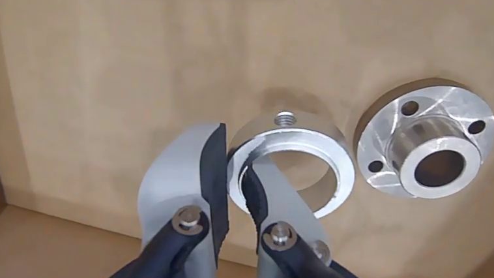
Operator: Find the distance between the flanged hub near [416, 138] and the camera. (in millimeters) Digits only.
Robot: 118
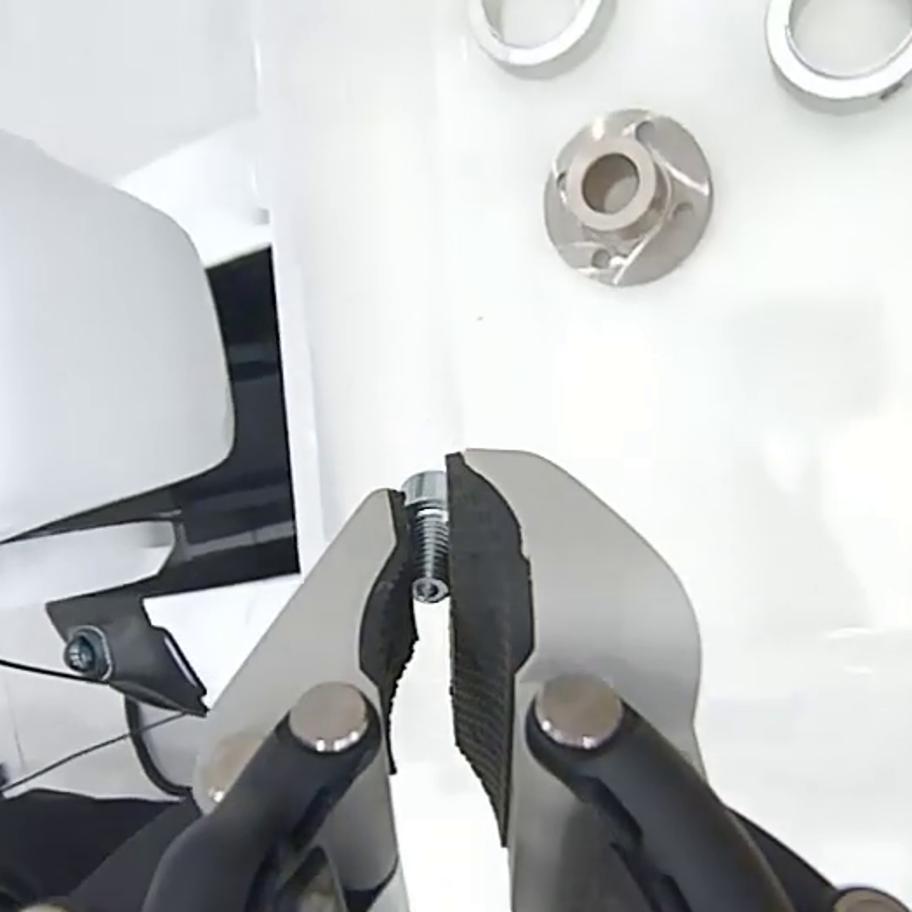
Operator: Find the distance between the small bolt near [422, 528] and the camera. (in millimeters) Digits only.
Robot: 127
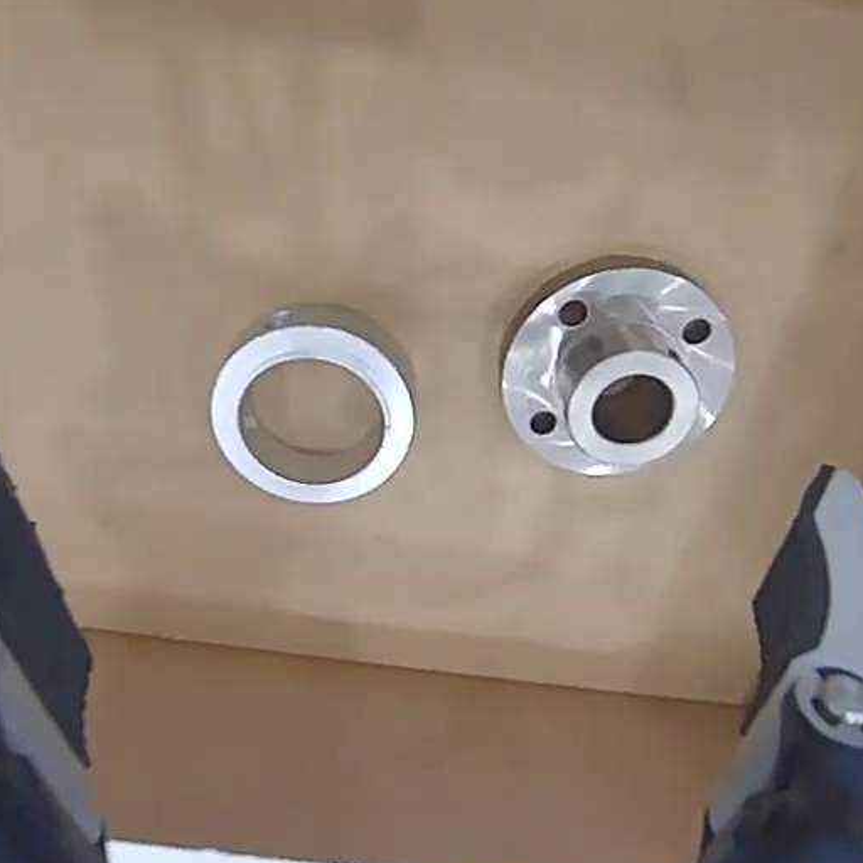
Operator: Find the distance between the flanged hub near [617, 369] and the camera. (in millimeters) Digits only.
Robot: 177
